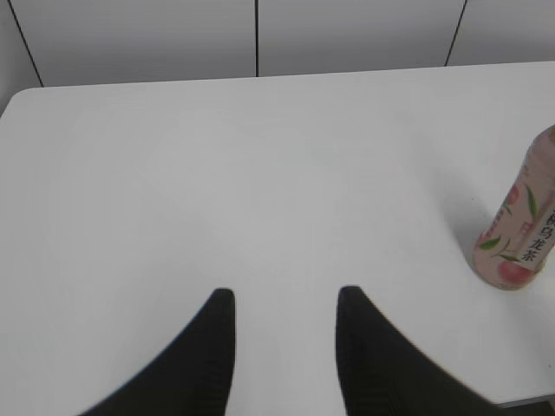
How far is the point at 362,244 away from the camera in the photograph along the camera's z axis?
45.8cm

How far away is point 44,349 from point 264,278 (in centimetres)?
20.3

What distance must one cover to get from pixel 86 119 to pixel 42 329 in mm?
304

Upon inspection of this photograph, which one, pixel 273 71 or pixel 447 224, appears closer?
pixel 447 224

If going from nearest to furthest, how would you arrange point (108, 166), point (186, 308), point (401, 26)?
point (186, 308) < point (108, 166) < point (401, 26)

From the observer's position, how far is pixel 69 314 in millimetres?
397

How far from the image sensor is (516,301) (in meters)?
0.416

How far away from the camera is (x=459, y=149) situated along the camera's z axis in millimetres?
576

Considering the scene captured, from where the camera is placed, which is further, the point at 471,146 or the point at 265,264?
the point at 471,146

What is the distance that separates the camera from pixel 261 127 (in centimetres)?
58.8

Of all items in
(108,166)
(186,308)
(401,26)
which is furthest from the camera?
(401,26)

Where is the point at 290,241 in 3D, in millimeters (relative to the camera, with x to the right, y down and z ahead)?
(14, 51, 458)

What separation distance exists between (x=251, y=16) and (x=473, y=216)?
44.4cm

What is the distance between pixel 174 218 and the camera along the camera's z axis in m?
0.475

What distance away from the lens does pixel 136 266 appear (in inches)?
17.03

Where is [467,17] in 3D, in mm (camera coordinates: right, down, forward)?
(315, -292, 713)

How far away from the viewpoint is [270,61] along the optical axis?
72.9 cm

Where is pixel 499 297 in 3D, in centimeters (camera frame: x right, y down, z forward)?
(21.6, 10.1, 41.8)

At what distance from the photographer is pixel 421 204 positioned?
50.3 cm

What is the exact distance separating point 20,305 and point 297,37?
1.798ft

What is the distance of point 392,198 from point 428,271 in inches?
4.03

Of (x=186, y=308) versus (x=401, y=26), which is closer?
(x=186, y=308)

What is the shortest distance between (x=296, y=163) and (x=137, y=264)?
0.744ft
